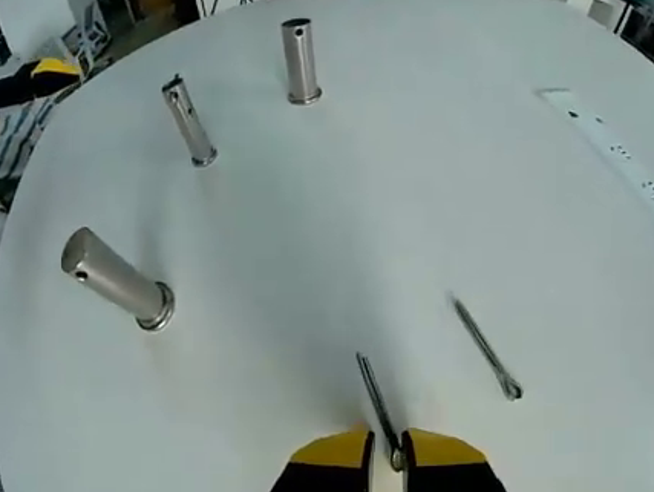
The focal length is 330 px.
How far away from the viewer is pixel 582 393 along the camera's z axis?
0.352 ft

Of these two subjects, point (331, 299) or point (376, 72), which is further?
point (376, 72)

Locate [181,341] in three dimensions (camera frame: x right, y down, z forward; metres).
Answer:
(-0.073, 0.044, 0.145)

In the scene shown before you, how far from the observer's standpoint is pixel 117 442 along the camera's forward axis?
119 millimetres

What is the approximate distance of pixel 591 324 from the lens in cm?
12.4

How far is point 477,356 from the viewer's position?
0.126m

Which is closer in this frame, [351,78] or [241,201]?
[241,201]

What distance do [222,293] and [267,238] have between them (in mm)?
37

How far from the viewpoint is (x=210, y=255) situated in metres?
0.168

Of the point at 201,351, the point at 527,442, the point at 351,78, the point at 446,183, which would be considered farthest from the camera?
the point at 351,78

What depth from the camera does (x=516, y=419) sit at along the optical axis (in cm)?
10.8

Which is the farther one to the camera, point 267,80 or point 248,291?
point 267,80

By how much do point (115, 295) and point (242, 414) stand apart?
0.247 ft

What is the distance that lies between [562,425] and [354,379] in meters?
0.102

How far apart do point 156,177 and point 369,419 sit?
20.7cm

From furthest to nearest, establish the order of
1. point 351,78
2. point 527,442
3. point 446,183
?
point 351,78
point 446,183
point 527,442

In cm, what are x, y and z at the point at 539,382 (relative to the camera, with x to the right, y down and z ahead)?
(9.6, 6.0, 11.5)

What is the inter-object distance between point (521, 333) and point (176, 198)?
21.2cm

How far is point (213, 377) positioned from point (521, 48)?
444mm

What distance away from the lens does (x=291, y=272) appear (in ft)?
0.516

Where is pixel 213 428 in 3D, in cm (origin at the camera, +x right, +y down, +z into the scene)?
(-5.3, 7.8, 12.2)

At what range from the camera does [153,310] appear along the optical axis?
0.139m

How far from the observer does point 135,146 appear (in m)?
0.236
